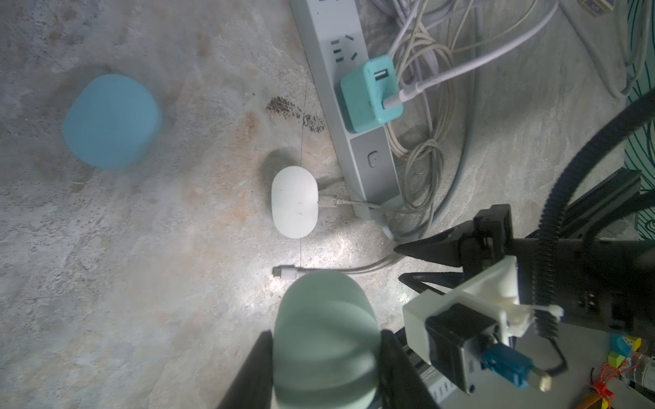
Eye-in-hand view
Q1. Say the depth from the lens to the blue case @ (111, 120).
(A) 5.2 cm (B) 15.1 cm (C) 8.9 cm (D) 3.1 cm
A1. B

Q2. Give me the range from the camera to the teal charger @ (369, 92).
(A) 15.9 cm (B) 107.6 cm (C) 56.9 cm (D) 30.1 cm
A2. A

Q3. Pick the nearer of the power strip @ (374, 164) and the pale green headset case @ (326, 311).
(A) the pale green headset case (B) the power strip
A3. A

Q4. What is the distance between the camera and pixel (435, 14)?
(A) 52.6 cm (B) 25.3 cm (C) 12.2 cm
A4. B

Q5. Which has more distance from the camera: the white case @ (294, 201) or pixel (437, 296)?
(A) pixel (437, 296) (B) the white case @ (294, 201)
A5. B

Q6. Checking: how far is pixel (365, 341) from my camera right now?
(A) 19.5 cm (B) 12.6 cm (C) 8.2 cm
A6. C

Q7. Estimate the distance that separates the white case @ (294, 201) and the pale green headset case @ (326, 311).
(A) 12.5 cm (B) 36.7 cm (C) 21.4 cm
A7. A

